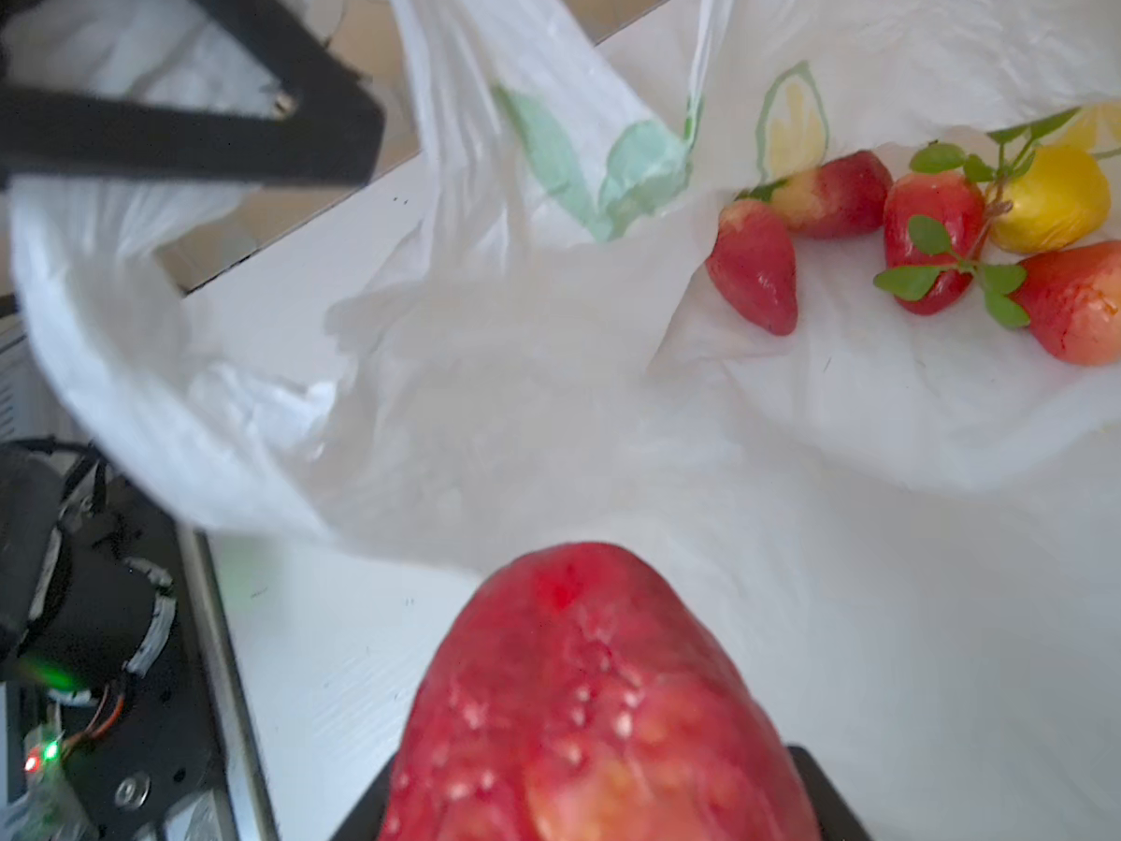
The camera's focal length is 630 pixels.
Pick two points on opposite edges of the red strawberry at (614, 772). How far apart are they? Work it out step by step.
Physical size ≈ 4.5 cm
Opposite edges: (393, 772), (797, 772)
Apparent size = 797 - 393 = 404 px
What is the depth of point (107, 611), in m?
0.31
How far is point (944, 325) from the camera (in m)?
0.34
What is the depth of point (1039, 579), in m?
0.27
